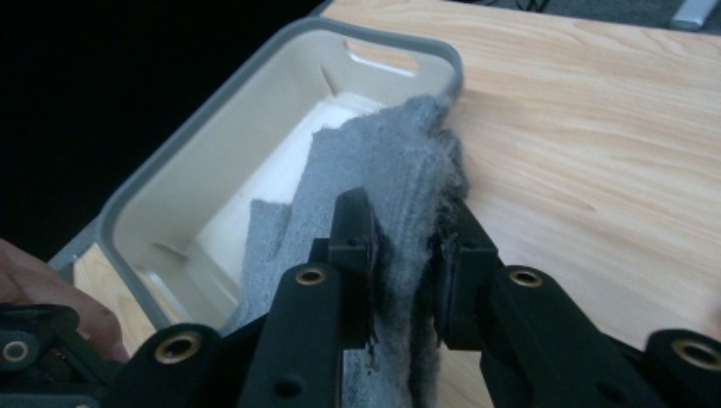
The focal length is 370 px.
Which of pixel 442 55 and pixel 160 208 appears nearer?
pixel 442 55

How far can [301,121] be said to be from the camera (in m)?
0.397

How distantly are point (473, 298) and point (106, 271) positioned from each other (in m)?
0.413

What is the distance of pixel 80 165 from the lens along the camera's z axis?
678 millimetres

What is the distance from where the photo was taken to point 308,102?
1.299 feet

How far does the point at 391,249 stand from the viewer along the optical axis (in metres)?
0.088

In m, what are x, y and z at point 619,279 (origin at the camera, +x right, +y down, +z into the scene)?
(0.164, 0.047, 0.230)

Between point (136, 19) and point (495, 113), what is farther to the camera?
point (136, 19)

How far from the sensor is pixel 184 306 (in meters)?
0.288

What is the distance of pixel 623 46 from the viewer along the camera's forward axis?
1.046 ft

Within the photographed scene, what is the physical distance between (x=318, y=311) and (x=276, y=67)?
33.3 cm

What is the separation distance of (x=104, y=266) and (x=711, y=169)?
52.4 centimetres

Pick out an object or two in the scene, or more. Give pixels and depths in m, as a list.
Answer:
- grey-rimmed white plastic bin (211, 160): 0.341 m

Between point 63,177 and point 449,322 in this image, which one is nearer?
point 449,322

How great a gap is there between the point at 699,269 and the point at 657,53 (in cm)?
19.0

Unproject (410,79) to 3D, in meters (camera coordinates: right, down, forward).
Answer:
(0.044, -0.106, 0.310)

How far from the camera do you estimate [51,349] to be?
7.8cm

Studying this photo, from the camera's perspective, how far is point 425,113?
0.343ft
